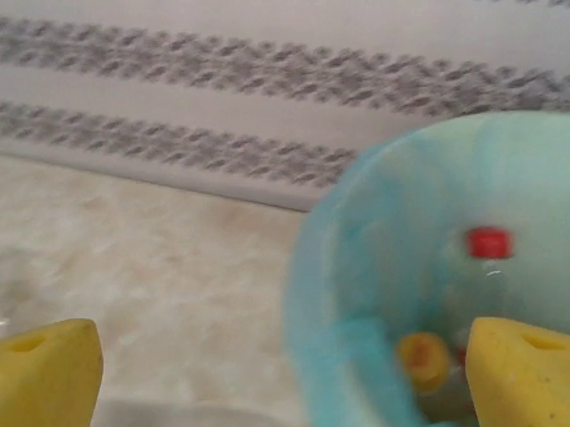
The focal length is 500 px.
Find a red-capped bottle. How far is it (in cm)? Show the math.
Position in the image: (488, 242)
Endpoints: (459, 292), (504, 297)
Apparent size = √((504 - 459)² + (297 - 292)²) = 45 px
Actual size ≈ 3.4 cm
Distance = focal length · actual size / apparent size = 500 · 3.4 / 45 = 37.8 cm
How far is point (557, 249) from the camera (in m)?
0.35
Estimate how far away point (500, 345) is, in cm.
8.1
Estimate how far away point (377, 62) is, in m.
0.51
